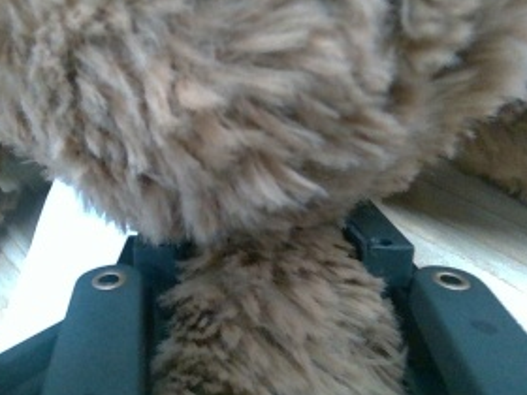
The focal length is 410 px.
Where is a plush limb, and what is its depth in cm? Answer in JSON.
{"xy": [283, 345], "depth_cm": 6.6}
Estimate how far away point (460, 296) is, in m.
0.066
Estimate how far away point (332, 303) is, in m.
0.071
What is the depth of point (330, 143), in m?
0.065
